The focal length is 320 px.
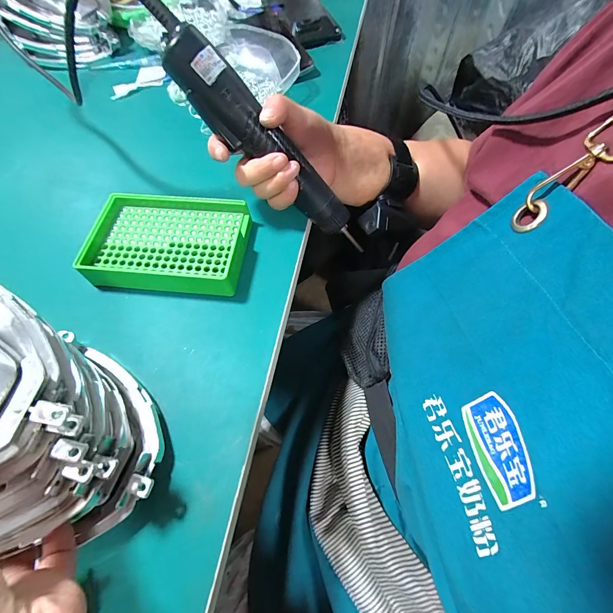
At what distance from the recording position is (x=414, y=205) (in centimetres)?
36.9

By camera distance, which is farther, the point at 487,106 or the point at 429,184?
the point at 487,106

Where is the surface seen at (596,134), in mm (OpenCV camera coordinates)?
(164, -98, 175)

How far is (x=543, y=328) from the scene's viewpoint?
7.02 inches

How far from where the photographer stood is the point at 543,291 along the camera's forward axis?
181 millimetres

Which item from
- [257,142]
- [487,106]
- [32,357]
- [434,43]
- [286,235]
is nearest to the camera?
[32,357]

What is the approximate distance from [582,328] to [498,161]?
0.457 feet

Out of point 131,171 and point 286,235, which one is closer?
point 286,235

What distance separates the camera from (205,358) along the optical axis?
26.4 centimetres

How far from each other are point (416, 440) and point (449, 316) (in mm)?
96

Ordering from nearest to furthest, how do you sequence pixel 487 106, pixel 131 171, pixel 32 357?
pixel 32 357 → pixel 131 171 → pixel 487 106

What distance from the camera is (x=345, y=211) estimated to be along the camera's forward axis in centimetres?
31.2

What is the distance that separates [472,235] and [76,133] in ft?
1.58

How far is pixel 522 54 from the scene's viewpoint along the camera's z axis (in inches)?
20.26

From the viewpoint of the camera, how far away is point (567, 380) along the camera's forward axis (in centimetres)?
16.3

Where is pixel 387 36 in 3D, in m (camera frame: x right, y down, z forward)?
(0.211, -0.705, 0.802)

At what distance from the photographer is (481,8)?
0.75 metres

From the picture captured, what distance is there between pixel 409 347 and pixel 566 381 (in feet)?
0.35

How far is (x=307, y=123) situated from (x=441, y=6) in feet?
2.67

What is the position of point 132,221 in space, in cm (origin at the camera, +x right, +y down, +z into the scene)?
(-17.3, -8.5, 31.3)

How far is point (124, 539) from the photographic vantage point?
210 millimetres

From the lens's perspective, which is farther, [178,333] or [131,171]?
[131,171]

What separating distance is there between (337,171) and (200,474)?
297 millimetres
